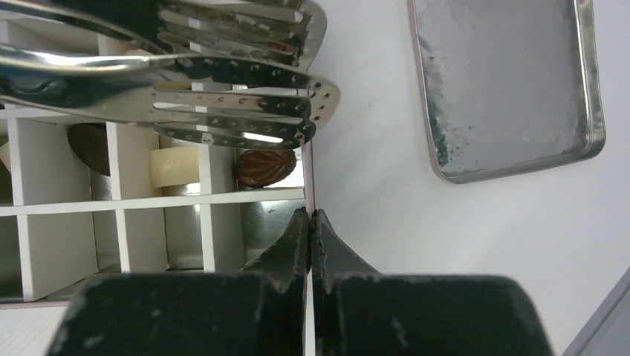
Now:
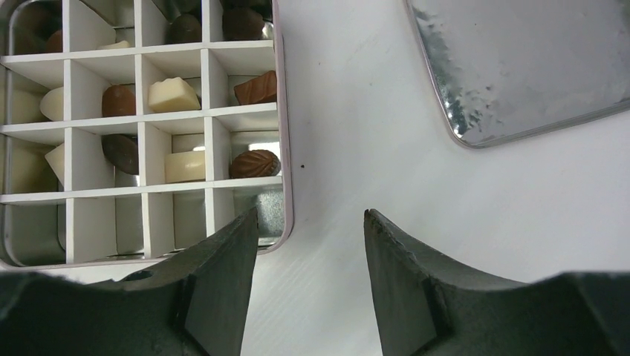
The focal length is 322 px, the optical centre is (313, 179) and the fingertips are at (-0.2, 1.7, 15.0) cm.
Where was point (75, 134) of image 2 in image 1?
[23, 127]
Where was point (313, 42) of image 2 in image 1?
[320, 50]
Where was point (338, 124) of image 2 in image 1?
[335, 140]
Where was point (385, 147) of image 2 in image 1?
[376, 169]
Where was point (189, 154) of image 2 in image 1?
[178, 155]
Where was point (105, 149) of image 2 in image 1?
[72, 144]
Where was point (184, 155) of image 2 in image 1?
[175, 153]
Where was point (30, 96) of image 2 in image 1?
out of view
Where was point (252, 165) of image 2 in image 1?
[262, 166]
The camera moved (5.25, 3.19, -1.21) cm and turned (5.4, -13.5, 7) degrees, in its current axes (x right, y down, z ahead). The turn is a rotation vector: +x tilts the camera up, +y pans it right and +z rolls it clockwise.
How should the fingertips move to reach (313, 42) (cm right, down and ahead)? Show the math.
In image 1: (320, 50)
Lens distortion: small
Corrected for the turn = (320, 50) rotated by (-5.4, 13.5, -7) degrees = (382, 77)
Parallax in x = 382 - 313 = 69 px
Pixels from centre = 382 - 313 = 69 px
Depth = (focal length * move right - pixels from centre * move ahead) / parallax = (322 * 5.25 - 69 * (-1.21)) / 69 = (1690.5 - (-83.49)) / 69 = 1773.99 / 69 = 25.7 cm
Right of the camera = (x - centre x) * depth / focal length = (313 - 313) * 25.7 / 322 = 0.0 cm
Down from the camera = (y - centre y) * depth / focal length = (42 - 179) * 25.7 / 322 = -10.9 cm
From the fingertips = (right, down, depth) - fingertips = (0.0, -10.9, 25.7) - (-0.2, 1.7, 15.0) = (0.2, -12.6, 10.7) cm
Is that point where the fingertips would close? no
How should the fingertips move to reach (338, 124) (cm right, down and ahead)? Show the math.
In image 1: (335, 140)
Lens distortion: small
Corrected for the turn = (335, 140) rotated by (-5.4, 13.5, -7) degrees = (410, 162)
Parallax in x = 410 - 338 = 72 px
Pixels from centre = 410 - 313 = 97 px
Depth = (focal length * move right - pixels from centre * move ahead) / parallax = (322 * 5.25 - 97 * (-1.21)) / 72 = (1690.5 - (-117.37)) / 72 = 1807.87 / 72 = 25.1 cm
Right of the camera = (x - centre x) * depth / focal length = (338 - 313) * 25.1 / 322 = 1.9 cm
Down from the camera = (y - centre y) * depth / focal length = (124 - 179) * 25.1 / 322 = -4.3 cm
From the fingertips = (right, down, depth) - fingertips = (1.9, -4.3, 25.1) - (-0.2, 1.7, 15.0) = (2.1, -6.0, 10.1) cm
Is that point where the fingertips would close? no
